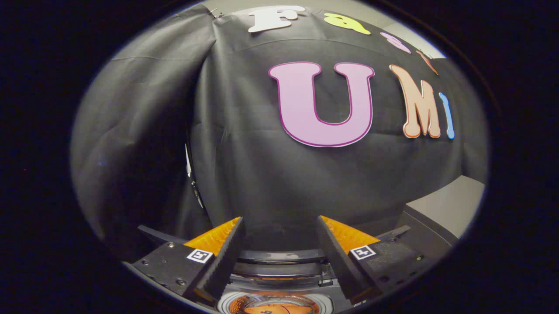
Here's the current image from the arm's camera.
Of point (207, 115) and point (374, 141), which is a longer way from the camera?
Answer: point (374, 141)
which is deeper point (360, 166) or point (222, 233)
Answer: point (360, 166)
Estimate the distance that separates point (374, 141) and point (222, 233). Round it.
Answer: about 42 cm
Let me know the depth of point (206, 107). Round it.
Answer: about 29 cm
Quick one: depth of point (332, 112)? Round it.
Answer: about 35 cm
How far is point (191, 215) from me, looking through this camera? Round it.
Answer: about 32 cm
